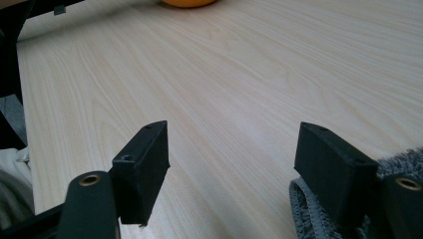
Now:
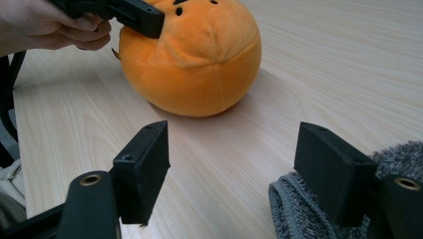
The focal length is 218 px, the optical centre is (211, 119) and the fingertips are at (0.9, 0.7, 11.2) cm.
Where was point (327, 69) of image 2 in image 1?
[352, 57]
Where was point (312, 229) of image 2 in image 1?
[340, 233]
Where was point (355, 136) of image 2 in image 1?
[383, 131]
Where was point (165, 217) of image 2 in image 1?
[176, 210]
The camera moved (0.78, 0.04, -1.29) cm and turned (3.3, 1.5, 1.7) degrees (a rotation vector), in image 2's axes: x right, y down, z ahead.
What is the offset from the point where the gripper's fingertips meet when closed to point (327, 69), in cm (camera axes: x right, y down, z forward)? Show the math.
Match in image 1: (352, 57)
Lens distortion: small
With the camera's turn undone = (352, 57) rotated by (-3.3, -1.5, -1.7) degrees = (340, 67)
Shift in x = 340 − 327 = 13 px
Pixels from centre = 340 − 211 = 129 px
Depth = (focal length × move right − pixels from centre × move ahead) / shift = (218 × 0.78 − 129 × (-1.29)) / 13 = (170.04 − (-166.41)) / 13 = 336.45 / 13 = 25.9 cm
Right of the camera ≈ 14.0 cm
Down from the camera ≈ -6.0 cm
From the fingertips = (right, down, depth) − fingertips = (14.0, -6.0, 25.9) − (0.9, 0.7, 11.2) = (13.1, -6.7, 14.7) cm
Between the fingers? no
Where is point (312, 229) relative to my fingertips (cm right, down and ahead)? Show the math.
Match in image 1: (340, 233)
Lens distortion: small
With the camera's turn undone = (340, 233) rotated by (-3.3, -1.5, -1.7) degrees = (340, 244)
Shift in x = 340 − 312 = 28 px
Pixels from centre = 340 − 211 = 129 px
Depth = (focal length × move right − pixels from centre × move ahead) / shift = (218 × 0.78 − 129 × (-1.29)) / 28 = (170.04 − (-166.41)) / 28 = 336.45 / 28 = 12.0 cm
Right of the camera = (x − centre x) × depth / focal length = (312 − 211) × 12.0 / 218 = 5.6 cm
Down from the camera = (y − centre y) × depth / focal length = (229 − 119) × 12.0 / 218 = 6.1 cm
From the fingertips = (right, down, depth) − fingertips = (5.6, 6.1, 12.0) − (0.9, 0.7, 11.2) = (4.7, 5.4, 0.8) cm
Between the fingers? no
